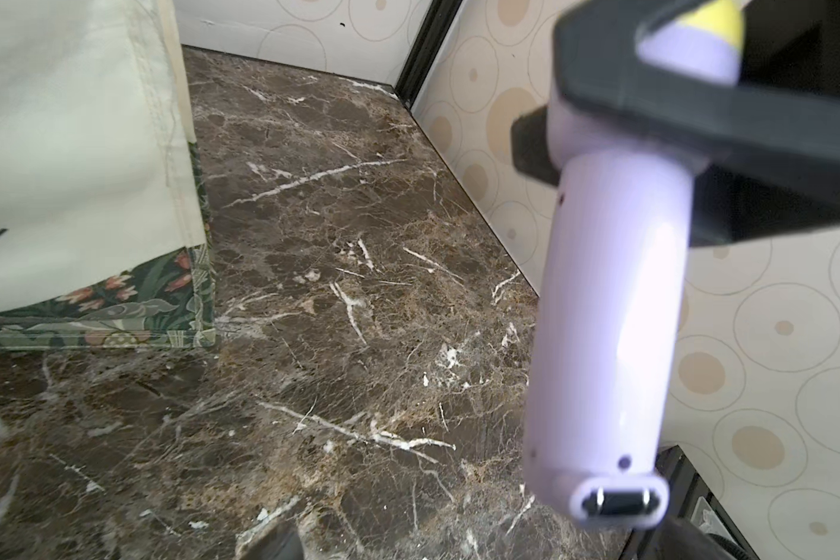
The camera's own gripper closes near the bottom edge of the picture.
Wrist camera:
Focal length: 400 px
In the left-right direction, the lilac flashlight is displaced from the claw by 3 cm to the right.
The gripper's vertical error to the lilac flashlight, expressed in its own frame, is 5 cm up.
